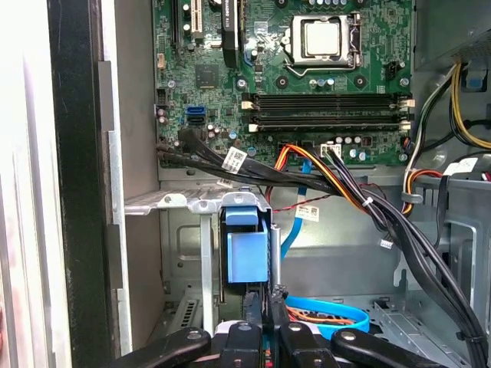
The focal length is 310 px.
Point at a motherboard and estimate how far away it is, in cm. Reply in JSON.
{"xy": [261, 76], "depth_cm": 28.7}
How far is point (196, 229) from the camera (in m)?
0.313
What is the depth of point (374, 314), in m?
0.301
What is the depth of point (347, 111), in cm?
28.8
